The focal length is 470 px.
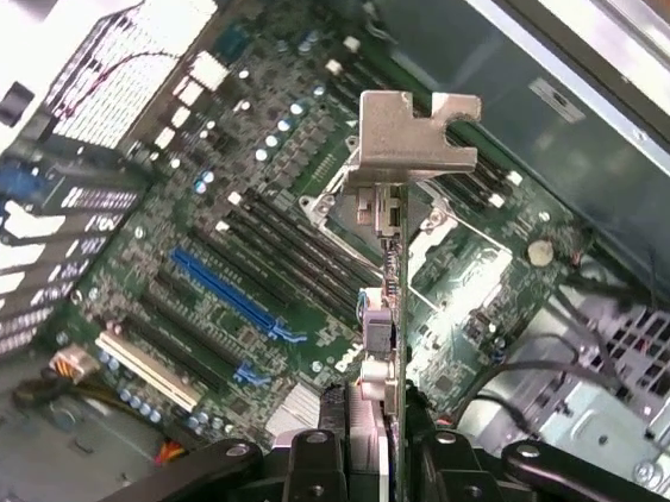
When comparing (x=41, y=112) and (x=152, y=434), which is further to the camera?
(x=152, y=434)

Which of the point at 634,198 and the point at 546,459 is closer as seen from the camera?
the point at 546,459

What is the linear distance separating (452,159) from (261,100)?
26.9cm

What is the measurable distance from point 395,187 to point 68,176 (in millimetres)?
193

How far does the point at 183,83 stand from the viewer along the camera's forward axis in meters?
0.31

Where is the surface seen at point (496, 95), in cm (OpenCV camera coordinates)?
(9.5, -9.1, 27.3)

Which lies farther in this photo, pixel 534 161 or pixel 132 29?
pixel 534 161

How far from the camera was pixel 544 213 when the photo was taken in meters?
0.34

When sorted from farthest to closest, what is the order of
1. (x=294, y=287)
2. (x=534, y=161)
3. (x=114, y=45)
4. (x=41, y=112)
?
(x=294, y=287)
(x=534, y=161)
(x=114, y=45)
(x=41, y=112)

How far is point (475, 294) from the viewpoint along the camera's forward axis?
30.0cm

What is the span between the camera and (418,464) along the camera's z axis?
10.4 centimetres

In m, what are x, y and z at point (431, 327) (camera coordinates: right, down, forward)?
(0.073, 0.058, 0.352)

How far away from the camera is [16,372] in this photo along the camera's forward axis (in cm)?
32.0

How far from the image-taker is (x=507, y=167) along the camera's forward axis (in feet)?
1.11

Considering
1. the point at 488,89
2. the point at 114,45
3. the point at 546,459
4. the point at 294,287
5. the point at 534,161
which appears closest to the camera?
the point at 546,459

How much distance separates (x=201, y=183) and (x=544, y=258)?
25.6 centimetres

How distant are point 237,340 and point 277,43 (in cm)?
21.9

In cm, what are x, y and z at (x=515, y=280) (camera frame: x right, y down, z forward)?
(13.7, 2.2, 34.9)

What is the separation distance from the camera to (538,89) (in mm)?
232

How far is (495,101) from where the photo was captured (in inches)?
11.08

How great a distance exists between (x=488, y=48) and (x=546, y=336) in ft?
0.77

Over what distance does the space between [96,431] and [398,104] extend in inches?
12.77

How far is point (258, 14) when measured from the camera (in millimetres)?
335
